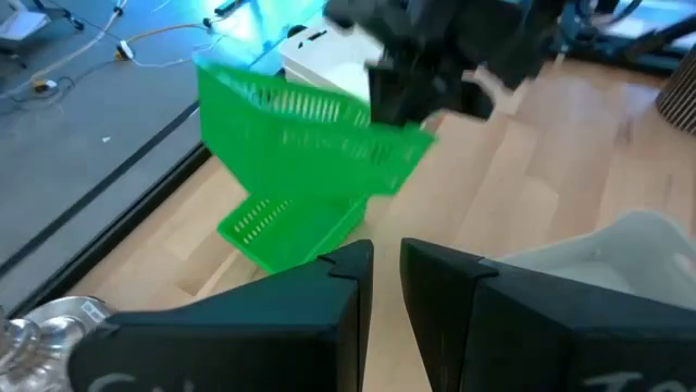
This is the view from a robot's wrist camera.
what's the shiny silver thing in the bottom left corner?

a rounded metal object, only partly in view

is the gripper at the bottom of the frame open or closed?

It's slightly open, with a narrow gap between the fingers and nothing held.

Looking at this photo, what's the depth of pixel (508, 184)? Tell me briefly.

It's about 46.7 centimeters away.

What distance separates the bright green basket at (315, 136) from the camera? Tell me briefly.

Somewhere near 24.0 centimeters.

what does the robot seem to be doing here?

Another arm seems to be lifting or stacking green baskets over the table.

